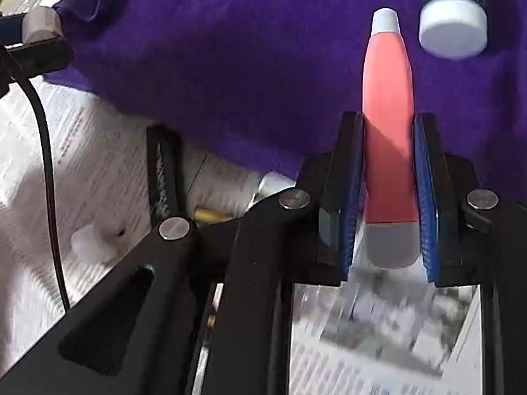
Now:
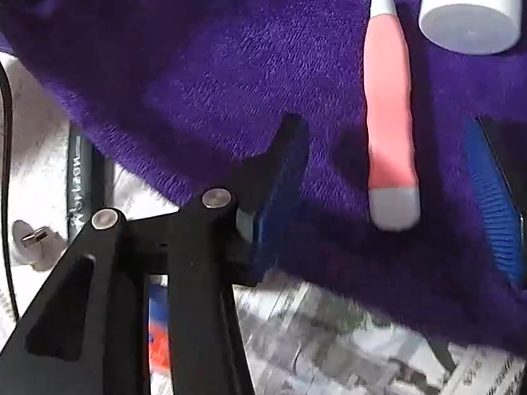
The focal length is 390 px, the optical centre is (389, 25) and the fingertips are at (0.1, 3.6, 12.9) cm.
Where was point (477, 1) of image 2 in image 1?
[458, 20]
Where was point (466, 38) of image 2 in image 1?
[450, 45]
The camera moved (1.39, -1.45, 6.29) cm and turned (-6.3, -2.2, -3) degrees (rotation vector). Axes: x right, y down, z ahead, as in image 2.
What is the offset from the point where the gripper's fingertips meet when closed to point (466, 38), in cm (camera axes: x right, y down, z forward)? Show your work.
Match in image 1: (450, 45)
Lens distortion: small
Corrected for the turn = (450, 45) rotated by (6.3, 2.2, 3) degrees = (465, 6)
Shift in y = 6 - 38 = -32 px
Pixels from centre = 6 - 25 = -19 px
Depth = (focal length * move down - pixels from centre * move ahead) / shift = (390 * (-1.45) - (-19) * 6.29) / (-32) = (-565.5 - (-119.51)) / (-32) = -445.99 / (-32) = 13.9 cm
Right of the camera = (x - centre x) * depth / focal length = (466 - 389) * 13.9 / 390 = 2.7 cm
Down from the camera = (y - centre y) * depth / focal length = (38 - 25) * 13.9 / 390 = 0.5 cm
From the fingertips = (right, down, depth) - fingertips = (2.7, 0.5, 13.9) - (0.1, 3.6, 12.9) = (2.6, -3.1, 1.0) cm
If I closed now, would that point be between the fingertips? no
